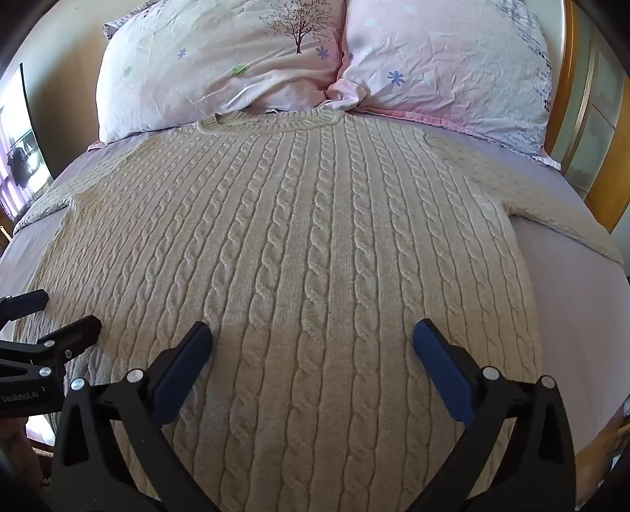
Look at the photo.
- Guess how far the spot at pixel (319, 80) is from the lens. Use centimeters. No need to be exact.
= 31
- Guess how far the spot at pixel (398, 65) is from the lens. Use centimeters. No need to be exact.
= 26
- Guess how far the spot at pixel (466, 84) is from the lens. Use centimeters. No need to be exact.
= 24
- Guess how far the spot at pixel (354, 143) is from the lens. Use centimeters. No need to be exact.
= 24
- Guess how far the spot at pixel (499, 269) is from the lens. Use centimeters. No need to be exact.
= 13
- Guess how far the spot at pixel (519, 207) is from the lens. Use centimeters. No need to be exact.
= 18
